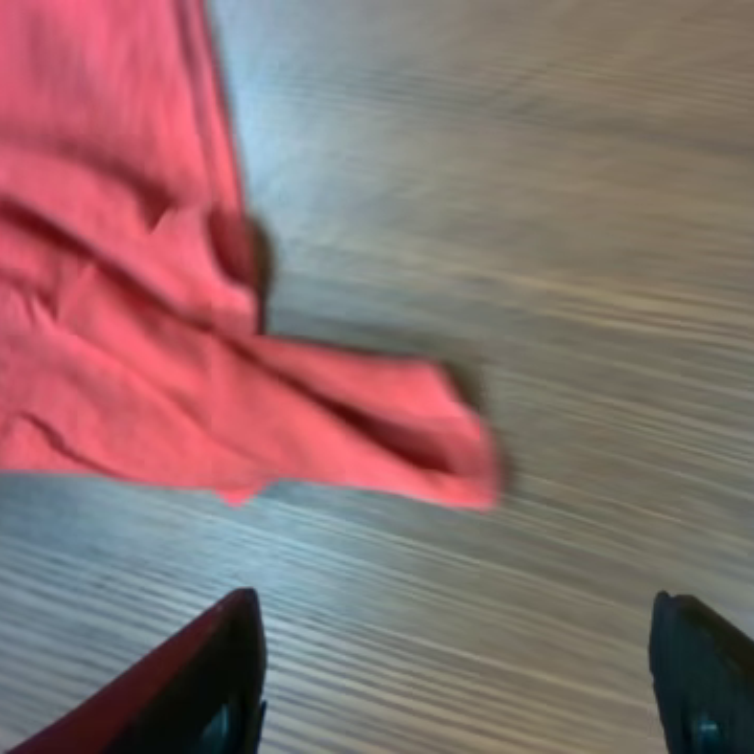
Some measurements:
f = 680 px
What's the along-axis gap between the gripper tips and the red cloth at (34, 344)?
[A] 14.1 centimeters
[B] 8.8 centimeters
[A]
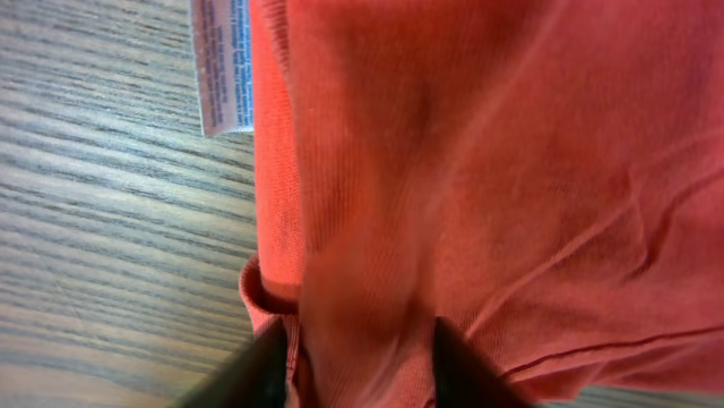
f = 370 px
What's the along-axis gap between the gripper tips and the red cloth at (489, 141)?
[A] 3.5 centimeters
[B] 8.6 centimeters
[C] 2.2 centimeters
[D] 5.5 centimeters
[C]
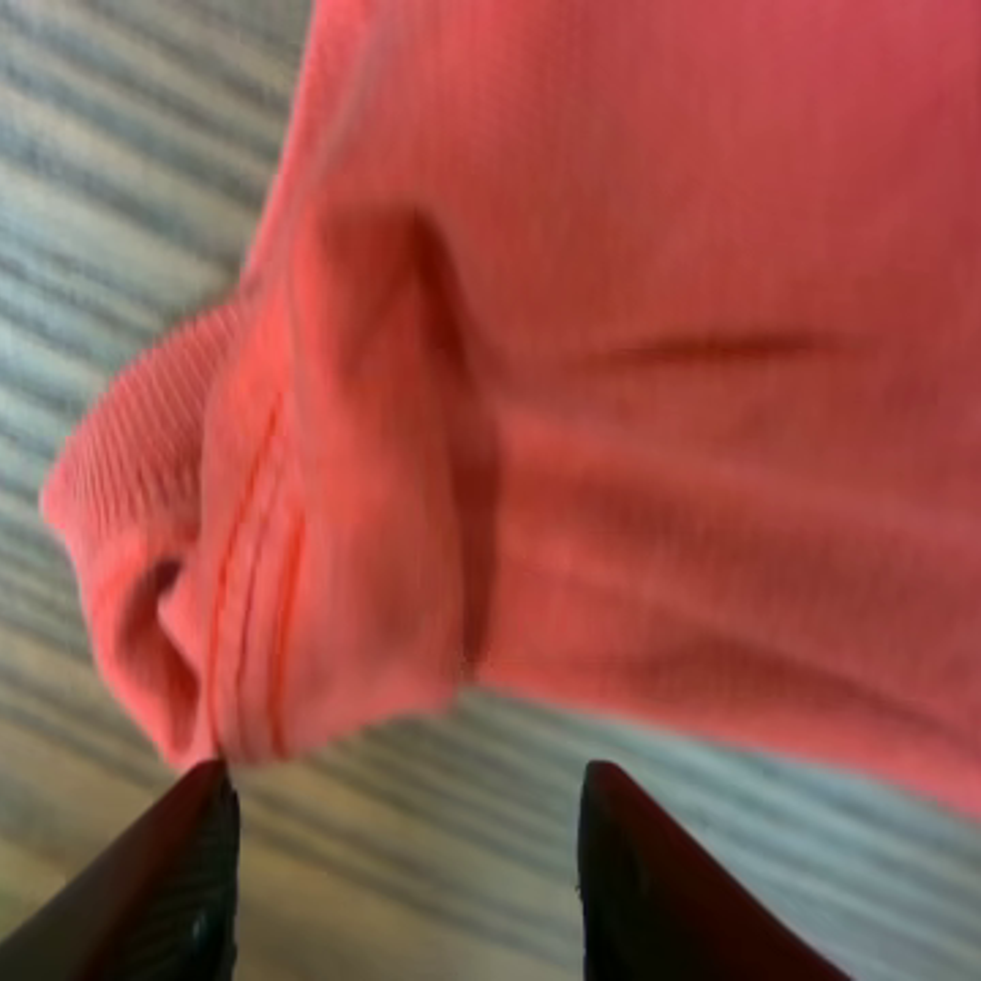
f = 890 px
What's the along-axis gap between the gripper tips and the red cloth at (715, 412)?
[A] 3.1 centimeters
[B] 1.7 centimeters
[A]
